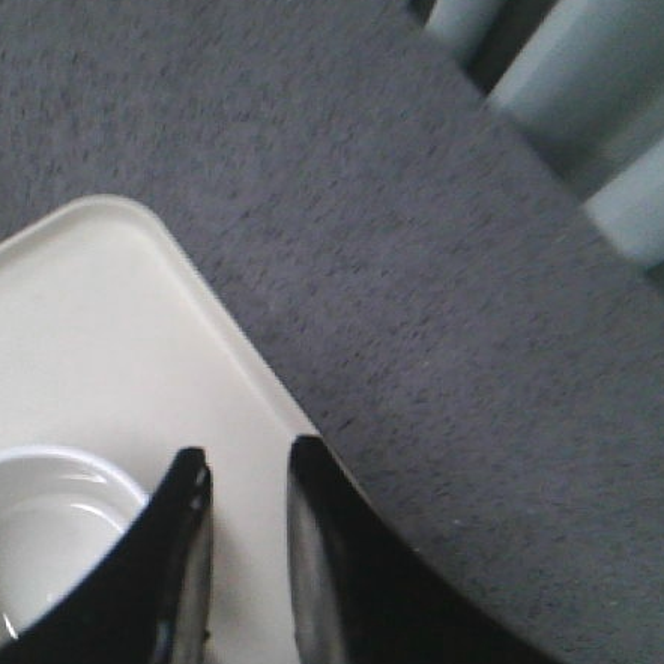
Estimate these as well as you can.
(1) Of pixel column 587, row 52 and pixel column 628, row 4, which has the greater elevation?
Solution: pixel column 628, row 4
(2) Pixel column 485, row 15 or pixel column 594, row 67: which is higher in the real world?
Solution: pixel column 594, row 67
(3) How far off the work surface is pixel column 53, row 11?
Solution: around 0.0 cm
